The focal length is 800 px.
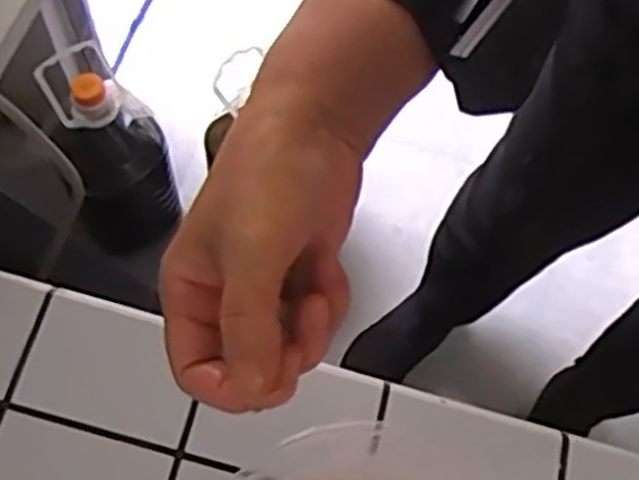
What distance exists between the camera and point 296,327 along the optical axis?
1.041 feet

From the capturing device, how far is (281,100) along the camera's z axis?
31.4 cm

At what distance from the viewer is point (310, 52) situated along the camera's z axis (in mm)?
324

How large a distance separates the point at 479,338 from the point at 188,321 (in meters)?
0.826

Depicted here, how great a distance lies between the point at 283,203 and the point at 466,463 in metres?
0.207

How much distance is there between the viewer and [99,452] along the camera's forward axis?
41.6cm

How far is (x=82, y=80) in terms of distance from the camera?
86.5 centimetres

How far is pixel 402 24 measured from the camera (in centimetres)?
33.5

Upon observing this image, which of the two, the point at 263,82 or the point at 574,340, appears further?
the point at 574,340

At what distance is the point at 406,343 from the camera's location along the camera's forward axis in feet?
3.510

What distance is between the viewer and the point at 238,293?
0.934ft

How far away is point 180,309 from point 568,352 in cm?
88.7

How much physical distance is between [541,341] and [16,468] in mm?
829

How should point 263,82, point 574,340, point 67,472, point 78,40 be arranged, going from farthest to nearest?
point 574,340, point 78,40, point 67,472, point 263,82

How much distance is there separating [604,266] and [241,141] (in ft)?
3.061

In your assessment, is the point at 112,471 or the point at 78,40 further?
the point at 78,40

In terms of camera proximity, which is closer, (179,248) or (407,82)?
(179,248)

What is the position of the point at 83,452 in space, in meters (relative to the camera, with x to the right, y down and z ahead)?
(-0.123, 0.111, 0.415)

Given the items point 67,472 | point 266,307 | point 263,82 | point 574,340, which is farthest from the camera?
point 574,340

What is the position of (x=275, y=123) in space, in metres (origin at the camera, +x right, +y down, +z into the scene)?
(-0.017, -0.045, 0.308)

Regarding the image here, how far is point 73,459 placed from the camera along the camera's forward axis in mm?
413

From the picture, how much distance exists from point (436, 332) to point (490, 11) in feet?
2.556

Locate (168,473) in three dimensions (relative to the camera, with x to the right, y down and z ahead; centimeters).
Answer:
(-7.8, 12.1, 41.4)
